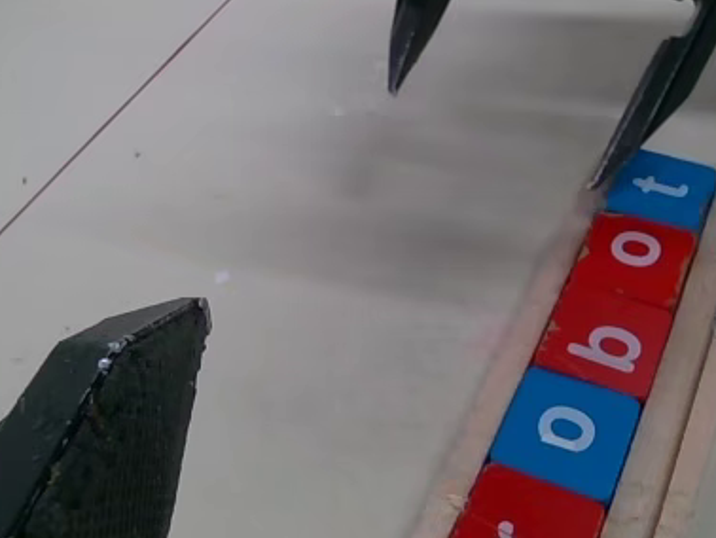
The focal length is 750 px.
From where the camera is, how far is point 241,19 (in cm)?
34.0

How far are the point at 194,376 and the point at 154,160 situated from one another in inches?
7.89

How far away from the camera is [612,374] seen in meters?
0.193

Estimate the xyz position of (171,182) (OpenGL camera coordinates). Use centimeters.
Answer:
(-6.7, 3.1, -27.3)

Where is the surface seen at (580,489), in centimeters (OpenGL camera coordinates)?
(5.3, -5.2, -17.4)

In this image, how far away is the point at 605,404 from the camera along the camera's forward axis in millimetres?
188

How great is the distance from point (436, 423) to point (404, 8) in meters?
0.137

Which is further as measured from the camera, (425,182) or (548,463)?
(425,182)

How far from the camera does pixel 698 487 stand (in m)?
0.172

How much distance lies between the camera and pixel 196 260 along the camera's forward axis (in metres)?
0.246

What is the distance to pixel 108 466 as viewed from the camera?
0.070 meters

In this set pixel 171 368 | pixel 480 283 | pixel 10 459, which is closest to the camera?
pixel 10 459

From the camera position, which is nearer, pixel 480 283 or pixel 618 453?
pixel 618 453

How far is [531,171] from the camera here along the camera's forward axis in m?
0.249

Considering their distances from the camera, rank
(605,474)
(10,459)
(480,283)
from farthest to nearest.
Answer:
1. (480,283)
2. (605,474)
3. (10,459)

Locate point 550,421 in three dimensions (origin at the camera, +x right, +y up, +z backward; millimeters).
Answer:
(49, -39, -187)

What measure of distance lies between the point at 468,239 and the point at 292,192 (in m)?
0.065

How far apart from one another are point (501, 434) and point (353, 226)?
8.9cm

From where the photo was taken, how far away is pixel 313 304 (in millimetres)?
226

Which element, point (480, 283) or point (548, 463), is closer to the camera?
point (548, 463)

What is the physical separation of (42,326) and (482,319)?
13.6 centimetres

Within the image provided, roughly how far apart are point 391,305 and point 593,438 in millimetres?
70

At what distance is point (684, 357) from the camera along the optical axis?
196 millimetres
